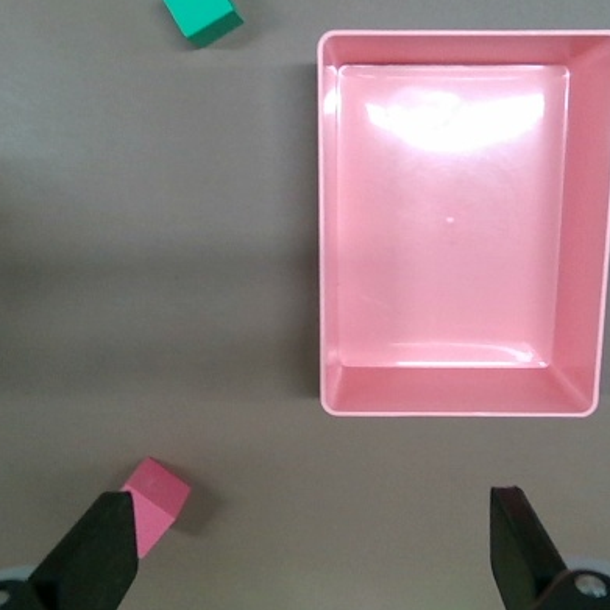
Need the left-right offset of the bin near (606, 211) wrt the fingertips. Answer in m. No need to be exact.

right 0.22 m

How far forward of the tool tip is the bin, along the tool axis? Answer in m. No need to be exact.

0.34 m

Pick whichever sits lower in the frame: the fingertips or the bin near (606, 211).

the fingertips

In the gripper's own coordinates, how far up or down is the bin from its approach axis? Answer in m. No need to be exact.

up 0.07 m

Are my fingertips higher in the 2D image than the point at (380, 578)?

yes

